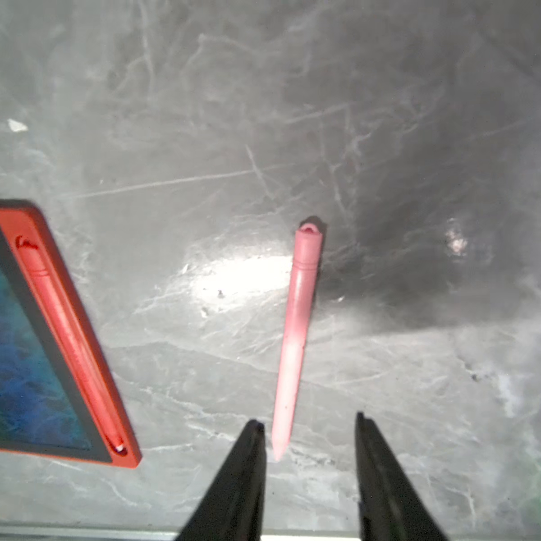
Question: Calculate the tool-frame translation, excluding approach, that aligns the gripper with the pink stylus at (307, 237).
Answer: 0.004 metres right, 0.050 metres up.

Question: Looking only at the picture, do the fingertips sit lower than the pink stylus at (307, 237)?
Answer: Yes.

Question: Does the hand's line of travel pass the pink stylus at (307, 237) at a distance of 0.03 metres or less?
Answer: no

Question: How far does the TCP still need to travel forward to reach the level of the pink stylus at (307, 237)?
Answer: Roughly 0.034 metres.

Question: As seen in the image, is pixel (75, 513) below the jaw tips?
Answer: Yes.

